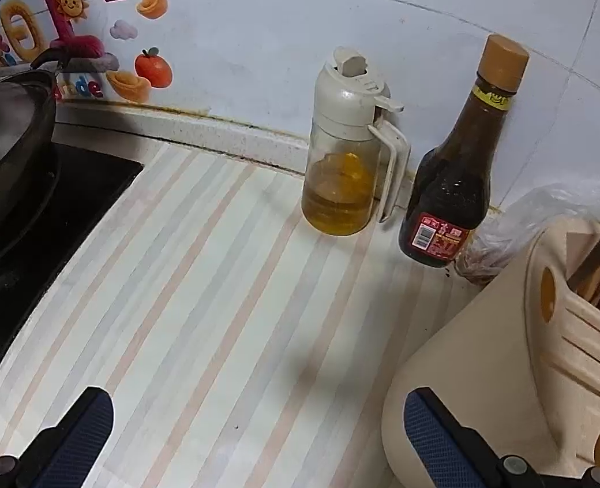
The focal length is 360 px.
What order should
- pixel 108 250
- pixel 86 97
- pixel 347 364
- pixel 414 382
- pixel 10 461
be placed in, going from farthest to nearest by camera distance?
1. pixel 86 97
2. pixel 108 250
3. pixel 347 364
4. pixel 414 382
5. pixel 10 461

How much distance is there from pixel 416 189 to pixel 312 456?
24.8 centimetres

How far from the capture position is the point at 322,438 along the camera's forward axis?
25.8 centimetres

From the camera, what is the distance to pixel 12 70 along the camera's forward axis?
0.449 metres

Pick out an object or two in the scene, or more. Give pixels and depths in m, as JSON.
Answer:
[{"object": "striped counter mat", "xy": [197, 310], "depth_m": 0.322}]

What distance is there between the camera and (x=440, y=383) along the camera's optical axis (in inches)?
7.21

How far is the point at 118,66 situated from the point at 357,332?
1.506 ft

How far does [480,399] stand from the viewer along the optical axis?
0.466 ft

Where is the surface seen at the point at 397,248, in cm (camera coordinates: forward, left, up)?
(37.0, -10.5, -0.3)

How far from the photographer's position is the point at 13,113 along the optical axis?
29.6 centimetres

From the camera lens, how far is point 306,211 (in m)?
0.376

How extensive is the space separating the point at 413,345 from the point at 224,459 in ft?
0.653

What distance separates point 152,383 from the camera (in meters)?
0.278

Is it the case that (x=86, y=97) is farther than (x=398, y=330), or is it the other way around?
(x=86, y=97)

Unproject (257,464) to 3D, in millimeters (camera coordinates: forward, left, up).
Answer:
(242, 31, -177)

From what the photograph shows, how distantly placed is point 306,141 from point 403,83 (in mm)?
143

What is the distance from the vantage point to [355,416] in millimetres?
269

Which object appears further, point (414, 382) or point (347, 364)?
point (347, 364)
